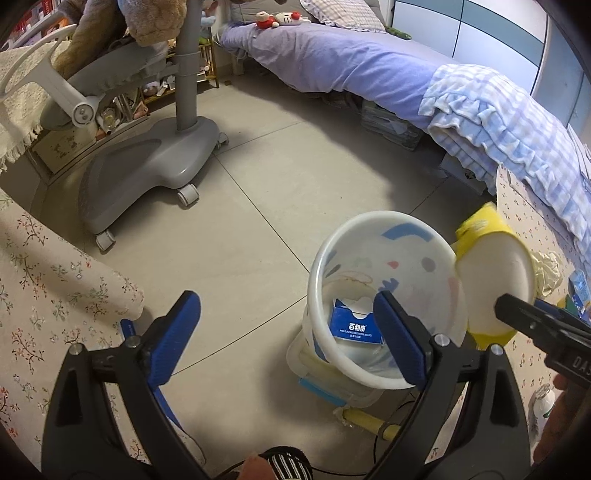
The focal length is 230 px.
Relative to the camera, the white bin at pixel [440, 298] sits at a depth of 0.227 meters.
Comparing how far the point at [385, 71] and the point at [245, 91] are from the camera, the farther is the point at [245, 91].
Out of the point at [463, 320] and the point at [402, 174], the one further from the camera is the point at [402, 174].
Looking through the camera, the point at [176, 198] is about 0.667 meters away.
